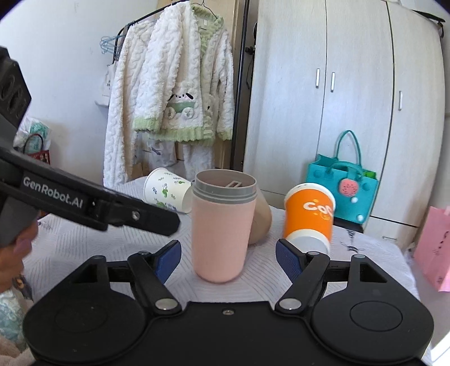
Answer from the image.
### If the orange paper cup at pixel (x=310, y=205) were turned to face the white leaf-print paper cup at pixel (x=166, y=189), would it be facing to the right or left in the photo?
left

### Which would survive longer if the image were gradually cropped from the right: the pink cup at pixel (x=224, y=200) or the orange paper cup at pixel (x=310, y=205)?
the pink cup

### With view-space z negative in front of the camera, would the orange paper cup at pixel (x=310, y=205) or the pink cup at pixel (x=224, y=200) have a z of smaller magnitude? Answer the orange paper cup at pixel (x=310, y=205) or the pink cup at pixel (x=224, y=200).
the pink cup

